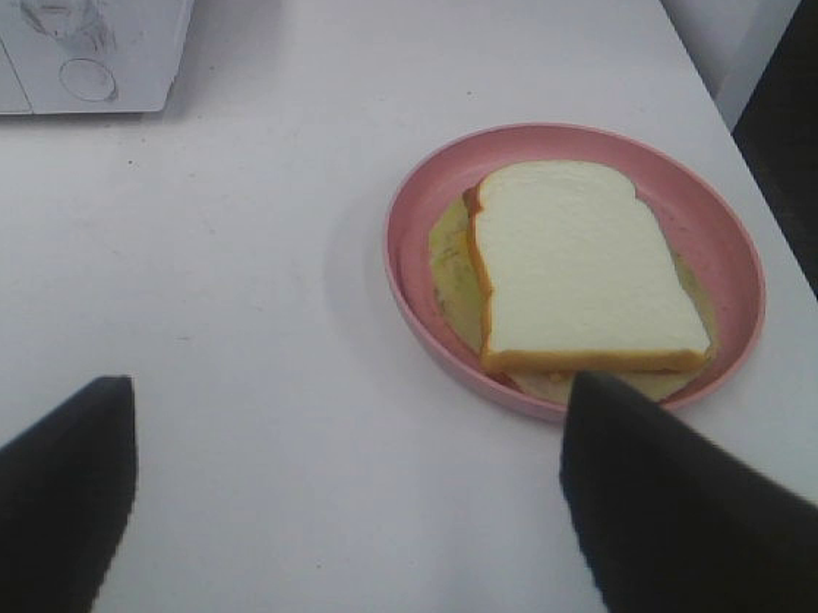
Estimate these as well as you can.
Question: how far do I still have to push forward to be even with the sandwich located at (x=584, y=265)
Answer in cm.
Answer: 25.2

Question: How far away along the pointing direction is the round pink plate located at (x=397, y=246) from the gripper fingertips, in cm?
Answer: 30.5

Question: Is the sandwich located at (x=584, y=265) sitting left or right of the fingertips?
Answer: right

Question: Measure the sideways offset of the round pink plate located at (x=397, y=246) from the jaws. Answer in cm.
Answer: right: 3.5

